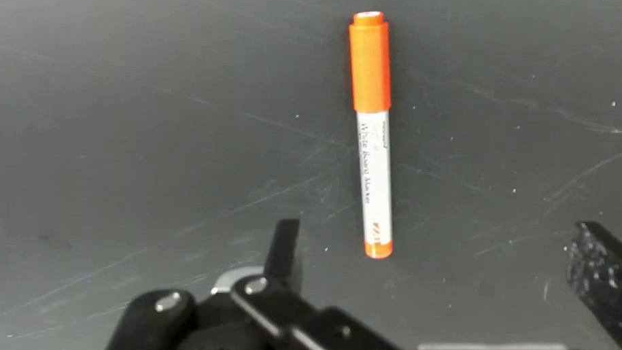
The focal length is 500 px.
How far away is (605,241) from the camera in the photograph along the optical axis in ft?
0.442

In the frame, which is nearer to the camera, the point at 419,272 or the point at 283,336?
the point at 283,336

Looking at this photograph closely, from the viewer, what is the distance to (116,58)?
27.6 cm

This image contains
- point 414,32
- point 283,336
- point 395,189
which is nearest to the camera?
point 283,336

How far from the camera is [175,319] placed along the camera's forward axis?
104mm

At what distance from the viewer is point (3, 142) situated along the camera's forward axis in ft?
0.980

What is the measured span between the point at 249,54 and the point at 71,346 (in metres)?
0.241

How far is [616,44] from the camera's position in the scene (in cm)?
25.8

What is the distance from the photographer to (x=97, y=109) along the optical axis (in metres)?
0.288

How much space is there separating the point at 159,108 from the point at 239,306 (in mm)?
199

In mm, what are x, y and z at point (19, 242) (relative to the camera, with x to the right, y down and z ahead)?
(-181, 43, 325)

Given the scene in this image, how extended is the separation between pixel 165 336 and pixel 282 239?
49mm

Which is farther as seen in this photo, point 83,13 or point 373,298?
point 373,298

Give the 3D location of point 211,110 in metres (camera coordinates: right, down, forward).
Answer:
(-0.055, -0.036, 0.284)

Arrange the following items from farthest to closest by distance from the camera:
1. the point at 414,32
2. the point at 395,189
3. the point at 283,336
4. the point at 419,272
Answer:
the point at 419,272 → the point at 395,189 → the point at 414,32 → the point at 283,336

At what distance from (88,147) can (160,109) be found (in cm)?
5.0

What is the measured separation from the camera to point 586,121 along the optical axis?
0.275 meters

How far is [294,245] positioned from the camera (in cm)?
13.6

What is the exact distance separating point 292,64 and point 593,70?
164 mm

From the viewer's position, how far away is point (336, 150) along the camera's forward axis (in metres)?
0.289

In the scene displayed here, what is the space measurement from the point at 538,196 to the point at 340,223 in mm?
122

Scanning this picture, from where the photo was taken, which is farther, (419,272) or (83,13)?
(419,272)

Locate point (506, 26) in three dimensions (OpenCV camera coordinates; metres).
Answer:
(0.103, -0.078, 0.257)
